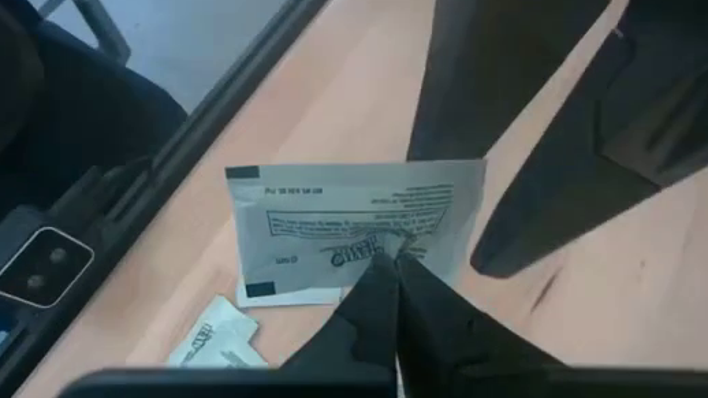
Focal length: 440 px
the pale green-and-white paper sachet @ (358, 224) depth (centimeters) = 10.2
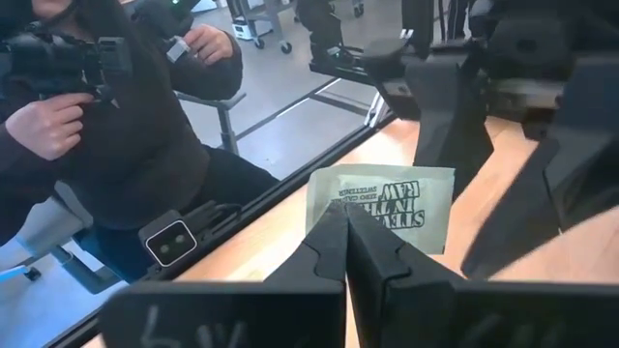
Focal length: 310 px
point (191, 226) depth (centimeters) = 35.3
